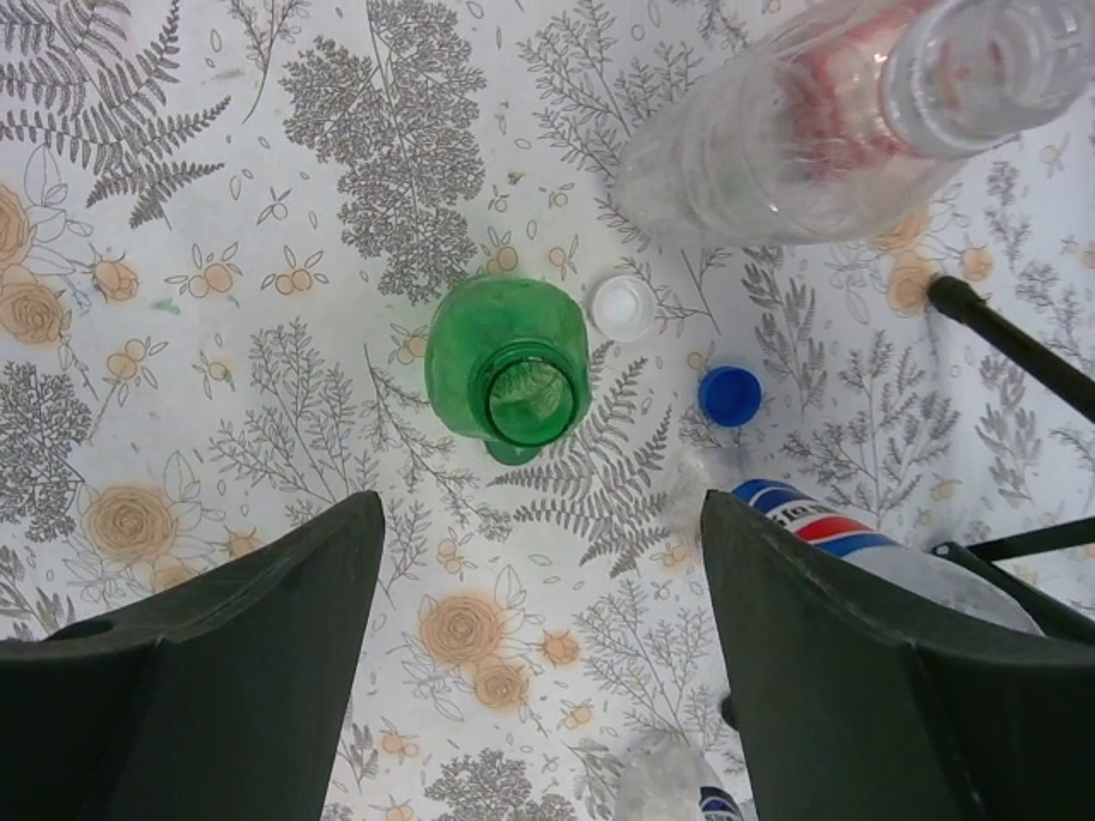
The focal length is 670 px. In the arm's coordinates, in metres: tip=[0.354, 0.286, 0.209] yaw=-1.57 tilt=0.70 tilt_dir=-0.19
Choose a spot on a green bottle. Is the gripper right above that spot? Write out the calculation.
Green bottle: pixel (507, 349)
Going straight down, the gripper lands at: (487, 387)
Offset right in the picture ~ -0.004 m
Offset up in the picture ~ 0.031 m
Picture right, in the arm's axes = (cos(yaw), sin(yaw)) = (cos(-1.57), sin(-1.57)) = (0.001, -1.000)
Picture up, in the arm's axes = (-sin(yaw), cos(yaw)) = (1.000, 0.001)
Move = offset right * picture right + offset up * picture up = -0.004 * (0.001, -1.000) + 0.031 * (1.000, 0.001) = (0.031, 0.004) m
Goal = tip + move = (0.354, 0.286) + (0.031, 0.004) = (0.385, 0.290) m
Length of the move = sqrt(0.031**2 + 0.004**2) = 0.031 m
Lined up (within 0.02 m)? 0.031 >= 0.02, so no
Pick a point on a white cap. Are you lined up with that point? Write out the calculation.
White cap: pixel (621, 303)
Going straight down, the gripper lands at: (487, 387)
Offset right in the picture ~ 0.066 m
Offset up in the picture ~ 0.041 m
Picture right, in the arm's axes = (cos(yaw), sin(yaw)) = (cos(-1.57), sin(-1.57)) = (0.001, -1.000)
Picture up, in the arm's axes = (-sin(yaw), cos(yaw)) = (1.000, 0.001)
Move = offset right * picture right + offset up * picture up = 0.066 * (0.001, -1.000) + 0.041 * (1.000, 0.001) = (0.041, -0.066) m
Goal = tip + move = (0.354, 0.286) + (0.041, -0.066) = (0.395, 0.220) m
Length of the move = sqrt(0.041**2 + (-0.066)**2) = 0.078 m
Lined up (within 0.02 m)? 0.078 >= 0.02, so no
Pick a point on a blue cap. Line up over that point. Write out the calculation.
Blue cap: pixel (731, 394)
Going straight down, the gripper lands at: (487, 387)
Offset right in the picture ~ 0.122 m
Offset up in the picture ~ -0.004 m
Picture right, in the arm's axes = (cos(yaw), sin(yaw)) = (cos(-1.57), sin(-1.57)) = (0.001, -1.000)
Picture up, in the arm's axes = (-sin(yaw), cos(yaw)) = (1.000, 0.001)
Move = offset right * picture right + offset up * picture up = 0.122 * (0.001, -1.000) + (-0.004) * (1.000, 0.001) = (-0.004, -0.122) m
Goal = tip + move = (0.354, 0.286) + (-0.004, -0.122) = (0.350, 0.164) m
Length of the move = sqrt((-0.004)**2 + (-0.122)**2) = 0.122 m
Already lined up (within 0.02 m)? 0.122 >= 0.02, so no
